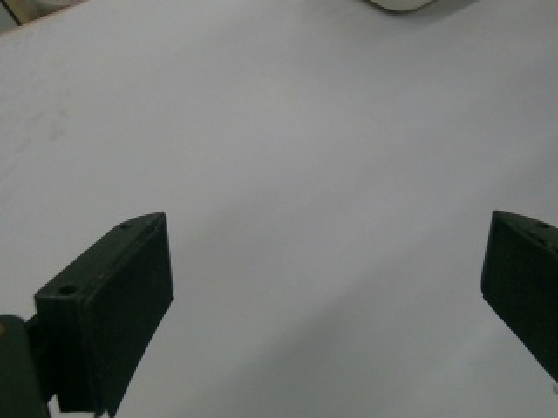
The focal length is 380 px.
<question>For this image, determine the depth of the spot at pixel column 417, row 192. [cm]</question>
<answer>Approximately 18.0 cm.</answer>
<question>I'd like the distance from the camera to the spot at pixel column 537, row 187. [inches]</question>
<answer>Looks like 6.8 in.</answer>
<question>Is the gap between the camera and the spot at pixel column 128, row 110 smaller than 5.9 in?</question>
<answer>nope</answer>
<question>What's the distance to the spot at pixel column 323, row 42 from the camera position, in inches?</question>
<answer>That's 10.4 in.</answer>
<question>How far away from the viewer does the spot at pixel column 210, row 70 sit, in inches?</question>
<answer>10.5 in from the camera.</answer>
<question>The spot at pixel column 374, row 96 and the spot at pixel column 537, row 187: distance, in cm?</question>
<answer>~10.0 cm</answer>
